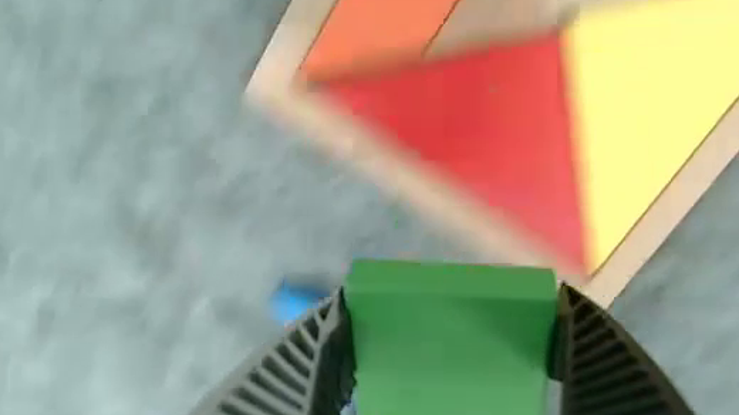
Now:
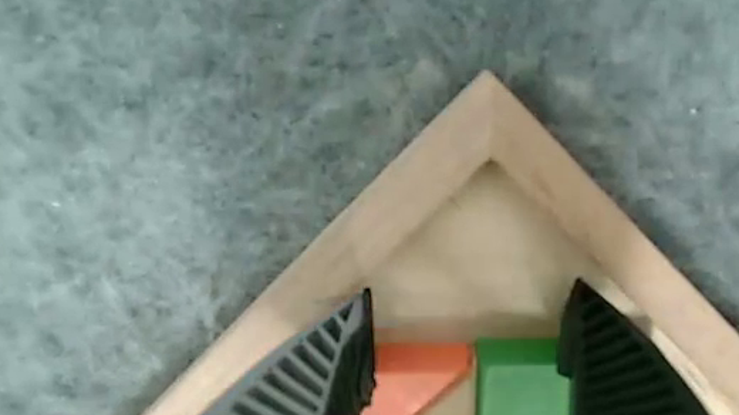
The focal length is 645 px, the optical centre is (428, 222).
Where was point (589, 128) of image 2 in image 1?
out of view
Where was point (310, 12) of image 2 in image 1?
out of view
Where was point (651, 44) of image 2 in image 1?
out of view
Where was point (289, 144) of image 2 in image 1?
out of view
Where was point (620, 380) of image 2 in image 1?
on the gripper
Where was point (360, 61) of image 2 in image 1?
out of view
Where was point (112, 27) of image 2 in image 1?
out of view
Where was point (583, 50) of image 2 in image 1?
out of view
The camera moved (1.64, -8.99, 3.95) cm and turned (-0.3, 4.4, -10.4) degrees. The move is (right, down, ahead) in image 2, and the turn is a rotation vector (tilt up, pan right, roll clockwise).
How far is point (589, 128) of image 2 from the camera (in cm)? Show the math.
Same point in image 1: out of view, so can't triangulate
Depth ~ 11.5 cm
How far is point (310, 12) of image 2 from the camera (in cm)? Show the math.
Same point in image 1: out of view, so can't triangulate
Depth ~ 10.7 cm
